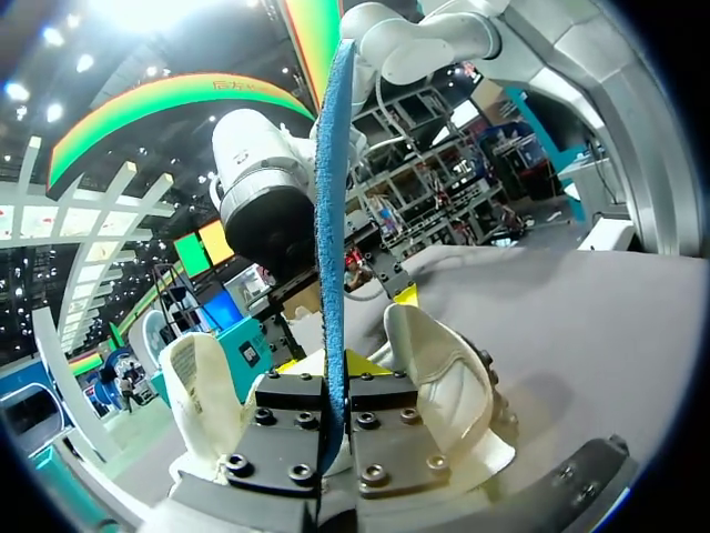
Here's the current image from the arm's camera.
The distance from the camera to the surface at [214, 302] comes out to 255.8 inches.
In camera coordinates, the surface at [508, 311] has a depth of 8.9 inches.
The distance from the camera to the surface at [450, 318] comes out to 12.1 inches.
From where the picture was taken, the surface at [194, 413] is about 3.6 inches away.
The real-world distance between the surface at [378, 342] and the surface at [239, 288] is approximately 290.5 inches.
